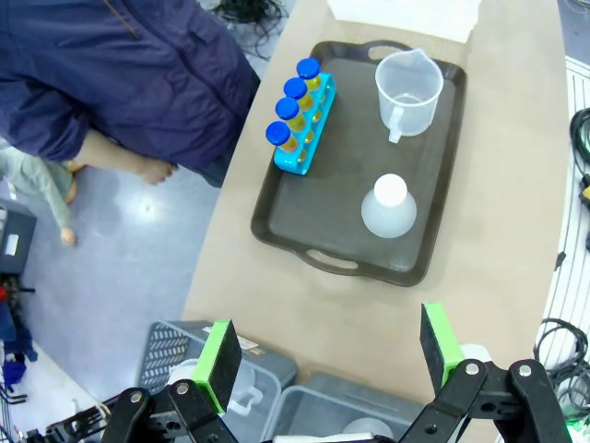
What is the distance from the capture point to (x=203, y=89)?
57.4 centimetres

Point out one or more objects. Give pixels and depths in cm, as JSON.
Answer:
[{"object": "rack", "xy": [300, 138], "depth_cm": 50.9}]

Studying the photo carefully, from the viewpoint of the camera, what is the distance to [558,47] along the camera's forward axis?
1.514 ft

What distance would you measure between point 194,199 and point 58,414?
2.010m

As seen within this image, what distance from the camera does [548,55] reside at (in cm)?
46.7

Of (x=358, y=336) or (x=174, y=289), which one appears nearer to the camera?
(x=358, y=336)

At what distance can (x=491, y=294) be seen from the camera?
1.485ft

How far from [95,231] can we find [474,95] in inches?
82.43

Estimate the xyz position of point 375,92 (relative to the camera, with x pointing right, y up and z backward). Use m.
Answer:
(0.138, 0.236, -0.547)

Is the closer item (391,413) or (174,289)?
(391,413)

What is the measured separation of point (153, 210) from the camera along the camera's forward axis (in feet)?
5.711

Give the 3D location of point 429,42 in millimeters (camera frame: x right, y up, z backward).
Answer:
(252, 351, -539)

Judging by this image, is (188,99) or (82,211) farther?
(82,211)

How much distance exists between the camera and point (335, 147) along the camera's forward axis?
55.0cm

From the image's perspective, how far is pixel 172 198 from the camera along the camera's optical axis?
171.8 cm

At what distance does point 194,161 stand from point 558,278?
0.820 m

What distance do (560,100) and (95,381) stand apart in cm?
249.5

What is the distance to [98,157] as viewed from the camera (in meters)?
0.579
